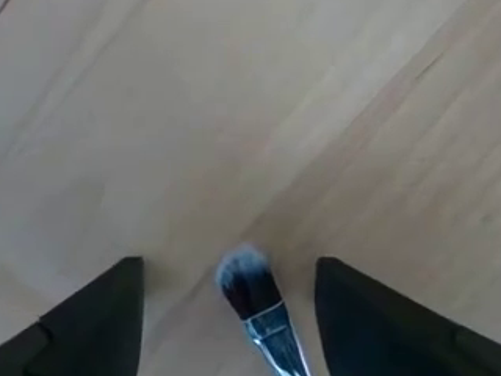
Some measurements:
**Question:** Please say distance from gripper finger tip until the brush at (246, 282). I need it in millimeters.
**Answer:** 7 mm

